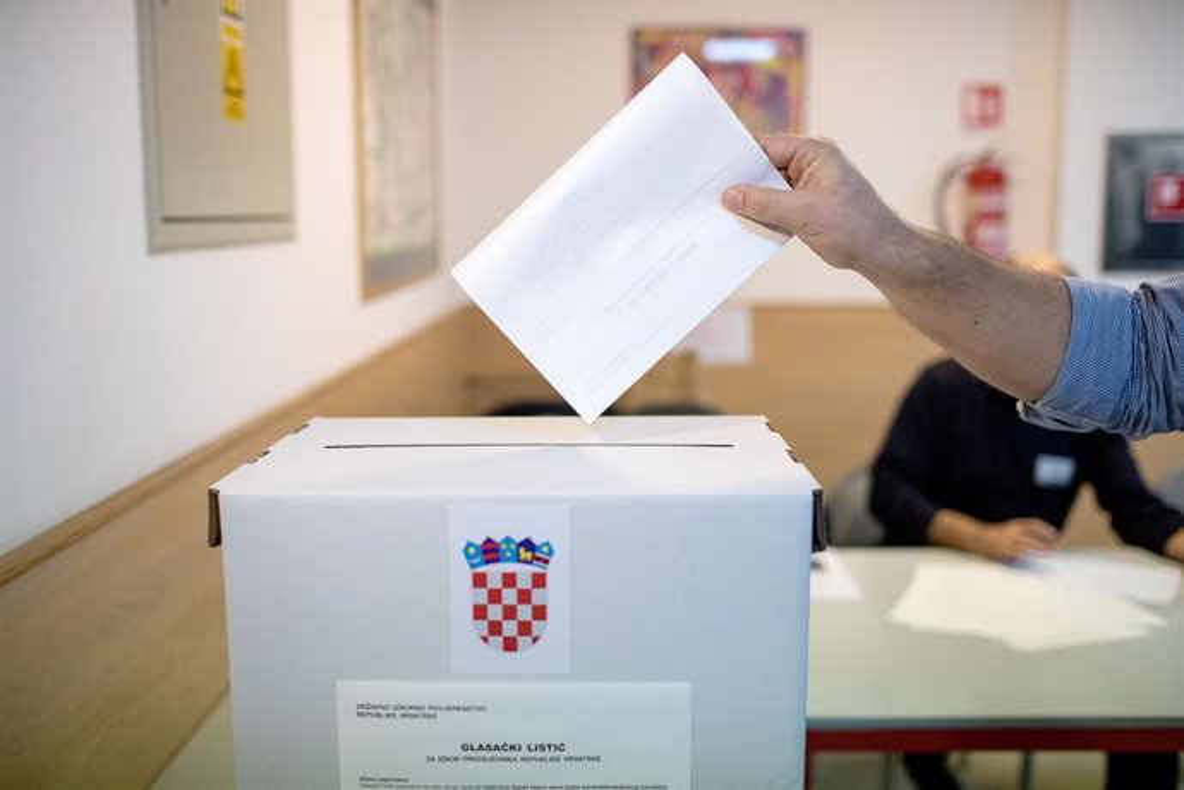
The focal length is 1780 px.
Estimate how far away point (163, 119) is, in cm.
158.5
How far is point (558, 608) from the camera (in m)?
1.09
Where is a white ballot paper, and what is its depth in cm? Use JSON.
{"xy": [625, 241], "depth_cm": 113.3}
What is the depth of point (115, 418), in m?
1.50
